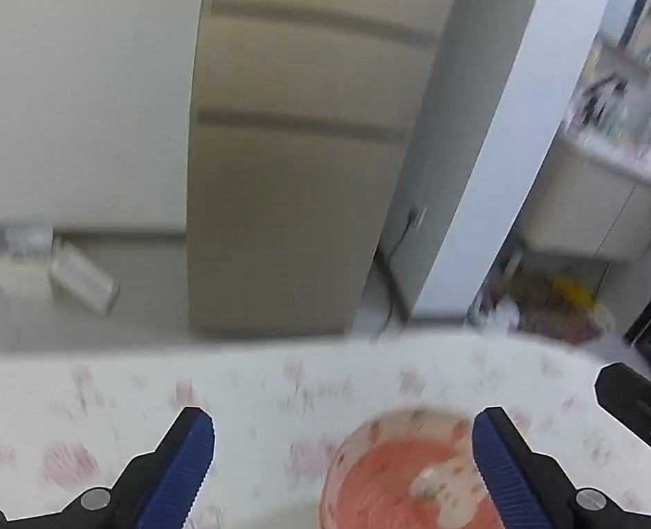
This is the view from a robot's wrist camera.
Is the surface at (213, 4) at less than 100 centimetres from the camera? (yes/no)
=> yes
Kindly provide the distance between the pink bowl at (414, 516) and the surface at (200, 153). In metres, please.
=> about 0.865 metres
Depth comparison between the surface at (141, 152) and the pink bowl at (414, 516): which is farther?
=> the surface at (141, 152)
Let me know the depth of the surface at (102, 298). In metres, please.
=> about 1.276 metres
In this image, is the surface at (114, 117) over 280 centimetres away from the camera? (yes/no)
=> no
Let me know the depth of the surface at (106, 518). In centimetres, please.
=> about 6.3 centimetres
